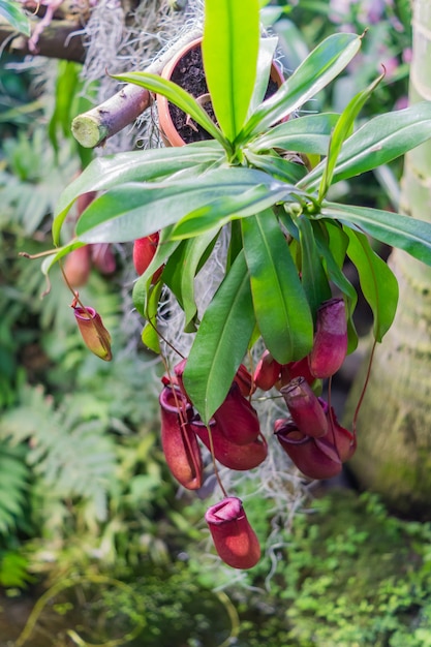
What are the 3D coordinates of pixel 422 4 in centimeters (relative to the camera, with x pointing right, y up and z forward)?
(38, 58, 129)

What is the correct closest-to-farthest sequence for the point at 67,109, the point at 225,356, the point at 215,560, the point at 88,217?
1. the point at 88,217
2. the point at 225,356
3. the point at 67,109
4. the point at 215,560

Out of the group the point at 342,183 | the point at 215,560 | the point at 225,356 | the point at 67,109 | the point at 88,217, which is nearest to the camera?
the point at 88,217

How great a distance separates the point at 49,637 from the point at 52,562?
11.6 inches

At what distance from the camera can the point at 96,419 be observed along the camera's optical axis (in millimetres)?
2248

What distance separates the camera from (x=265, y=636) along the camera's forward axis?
65.1 inches

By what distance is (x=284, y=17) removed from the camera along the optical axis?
2375 millimetres

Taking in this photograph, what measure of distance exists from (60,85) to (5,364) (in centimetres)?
99

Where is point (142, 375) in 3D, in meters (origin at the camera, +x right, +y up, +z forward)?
(-0.23, -0.16, 2.21)

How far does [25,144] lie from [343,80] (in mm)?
1095

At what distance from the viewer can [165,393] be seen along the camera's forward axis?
887 millimetres

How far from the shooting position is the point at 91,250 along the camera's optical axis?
1.93 metres

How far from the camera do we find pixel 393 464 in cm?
165

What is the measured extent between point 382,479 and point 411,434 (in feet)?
0.58

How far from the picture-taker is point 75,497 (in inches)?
85.8

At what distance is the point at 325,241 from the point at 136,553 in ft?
4.76

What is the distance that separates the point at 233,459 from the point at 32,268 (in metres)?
1.59

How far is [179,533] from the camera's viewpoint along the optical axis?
2045 millimetres

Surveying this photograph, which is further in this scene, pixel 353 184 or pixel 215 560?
pixel 353 184

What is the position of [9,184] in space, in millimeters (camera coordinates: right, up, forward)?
(-679, 459, 2322)

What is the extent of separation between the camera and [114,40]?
1350 millimetres

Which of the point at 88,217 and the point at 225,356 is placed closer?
the point at 88,217

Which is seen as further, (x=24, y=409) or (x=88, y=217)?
(x=24, y=409)
